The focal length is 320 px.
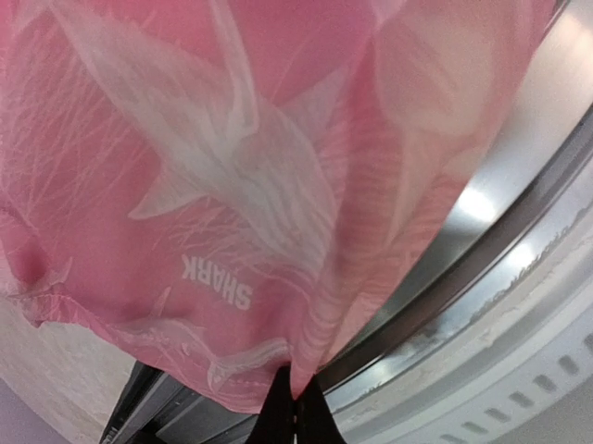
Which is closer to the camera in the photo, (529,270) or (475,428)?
(529,270)

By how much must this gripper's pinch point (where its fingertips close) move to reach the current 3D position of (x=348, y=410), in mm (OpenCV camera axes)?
(19, 17, 5)

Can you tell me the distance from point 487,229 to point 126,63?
0.093 m

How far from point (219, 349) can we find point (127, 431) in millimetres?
156

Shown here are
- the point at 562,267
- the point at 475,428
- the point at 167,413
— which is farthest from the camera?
the point at 167,413

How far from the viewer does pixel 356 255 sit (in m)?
0.071

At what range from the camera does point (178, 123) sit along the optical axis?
0.217 ft

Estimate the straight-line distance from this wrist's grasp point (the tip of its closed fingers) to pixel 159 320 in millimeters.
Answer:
48

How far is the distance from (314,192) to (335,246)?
13 mm

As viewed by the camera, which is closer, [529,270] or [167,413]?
[529,270]

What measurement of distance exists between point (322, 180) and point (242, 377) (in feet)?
0.237

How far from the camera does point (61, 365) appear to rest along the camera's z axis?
0.484 feet

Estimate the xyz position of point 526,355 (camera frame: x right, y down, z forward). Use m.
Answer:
(0.074, 0.044, 0.075)

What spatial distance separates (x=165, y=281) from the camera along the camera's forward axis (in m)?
0.086

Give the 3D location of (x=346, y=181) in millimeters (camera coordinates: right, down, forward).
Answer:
(11, -7, 66)

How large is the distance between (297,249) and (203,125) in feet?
0.119

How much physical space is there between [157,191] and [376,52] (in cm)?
6.0

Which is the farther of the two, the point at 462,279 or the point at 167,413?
the point at 167,413

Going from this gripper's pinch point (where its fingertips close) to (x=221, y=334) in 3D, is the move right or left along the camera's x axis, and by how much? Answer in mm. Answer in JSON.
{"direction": "left", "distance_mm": 22}

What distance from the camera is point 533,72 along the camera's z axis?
4.9 centimetres

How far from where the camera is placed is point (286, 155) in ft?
0.220

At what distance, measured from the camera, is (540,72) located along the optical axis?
0.049 metres

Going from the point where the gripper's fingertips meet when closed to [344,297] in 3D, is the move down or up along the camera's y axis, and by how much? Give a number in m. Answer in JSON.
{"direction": "up", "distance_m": 0.033}

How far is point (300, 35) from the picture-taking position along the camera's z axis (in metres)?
0.055

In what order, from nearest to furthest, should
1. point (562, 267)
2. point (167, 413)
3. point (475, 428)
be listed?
point (562, 267) → point (475, 428) → point (167, 413)

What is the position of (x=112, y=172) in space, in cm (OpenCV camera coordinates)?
(-4.6, -1.1, 7.1)

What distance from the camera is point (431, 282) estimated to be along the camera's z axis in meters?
0.073
